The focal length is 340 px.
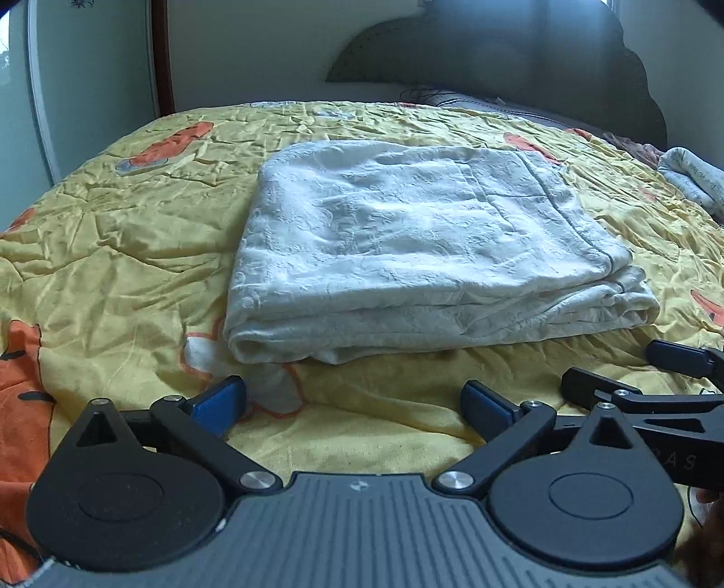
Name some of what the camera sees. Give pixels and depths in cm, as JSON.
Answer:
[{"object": "pants", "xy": [407, 253], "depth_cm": 18.9}]

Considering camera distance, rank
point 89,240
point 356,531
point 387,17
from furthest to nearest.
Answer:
point 387,17
point 89,240
point 356,531

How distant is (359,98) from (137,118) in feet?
3.187

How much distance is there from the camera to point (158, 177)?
321mm

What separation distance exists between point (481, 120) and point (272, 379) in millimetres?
715

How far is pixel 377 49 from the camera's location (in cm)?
113.2

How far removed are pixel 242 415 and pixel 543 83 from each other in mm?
1802

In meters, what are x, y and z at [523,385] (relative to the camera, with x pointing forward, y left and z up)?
(0.157, -0.084, -0.042)

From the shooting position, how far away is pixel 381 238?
19.3 cm

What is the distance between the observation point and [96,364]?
134 mm

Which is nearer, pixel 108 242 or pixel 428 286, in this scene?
pixel 428 286

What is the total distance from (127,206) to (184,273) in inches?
6.16

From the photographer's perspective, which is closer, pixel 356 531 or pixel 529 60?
pixel 356 531

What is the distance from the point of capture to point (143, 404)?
12.3 cm

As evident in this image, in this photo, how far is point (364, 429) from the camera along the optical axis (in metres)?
0.136

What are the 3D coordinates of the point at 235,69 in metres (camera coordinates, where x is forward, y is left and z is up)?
(1.160, 0.548, 1.035)

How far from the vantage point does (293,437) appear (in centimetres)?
13.2

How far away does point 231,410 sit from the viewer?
12.4 cm
